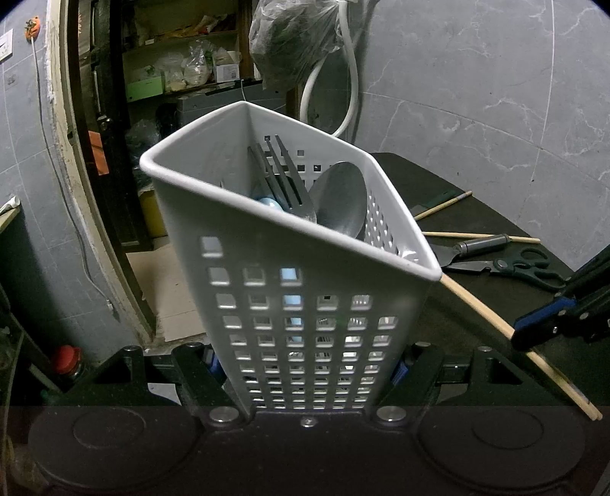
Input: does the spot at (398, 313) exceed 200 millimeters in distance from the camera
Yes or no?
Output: no
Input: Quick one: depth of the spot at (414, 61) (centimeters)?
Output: I'd estimate 48.6 centimeters.
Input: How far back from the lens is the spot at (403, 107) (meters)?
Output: It's roughly 0.580 meters from the lens.
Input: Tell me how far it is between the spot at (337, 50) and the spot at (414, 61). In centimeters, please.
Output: My estimate is 22.6 centimeters.
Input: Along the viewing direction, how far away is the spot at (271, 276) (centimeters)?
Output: Maybe 7.2 centimeters.
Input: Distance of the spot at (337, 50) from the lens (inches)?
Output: It's 23.6 inches away.
